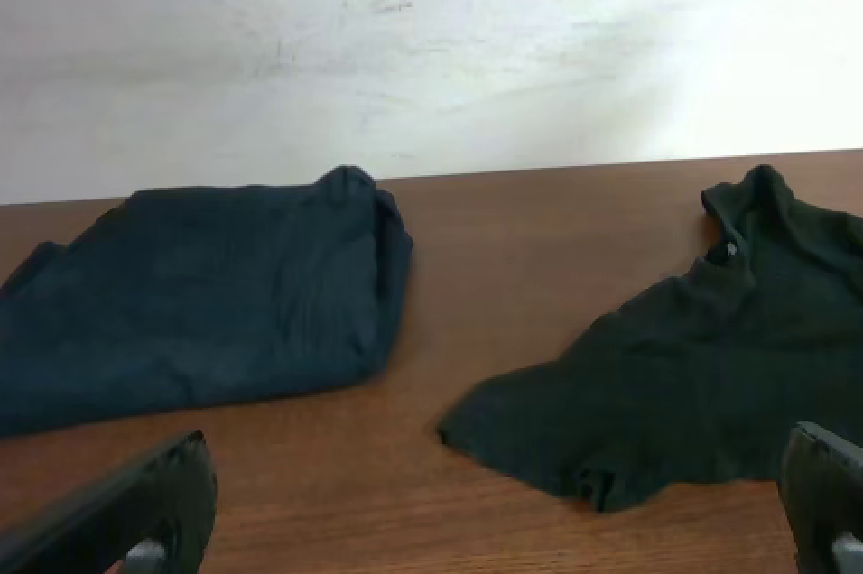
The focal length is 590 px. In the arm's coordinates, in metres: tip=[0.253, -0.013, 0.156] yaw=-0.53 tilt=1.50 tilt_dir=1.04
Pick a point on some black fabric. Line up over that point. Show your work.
Black fabric: pixel (221, 300)
Going straight down, the gripper lands: below the image
Offset right in the image ≈ -0.180 m
Offset up in the image ≈ 0.239 m
Image right, in the arm's axes = (cos(yaw), sin(yaw)) = (cos(-0.53), sin(-0.53)) = (0.863, -0.506)
Image up, in the arm's axes = (-sin(yaw), cos(yaw)) = (0.506, 0.863)
Move = offset right * image right + offset up * image up = -0.180 * (0.863, -0.506) + 0.239 * (0.506, 0.863) = (-0.034, 0.297) m
New position = tip + move = (0.253, -0.013) + (-0.034, 0.297) = (0.219, 0.284) m
Distance to move = sqrt((-0.034)^2 + 0.297^2) = 0.299 m
Lined up already (within 0.02 m)? 0.299 >= 0.02, so no
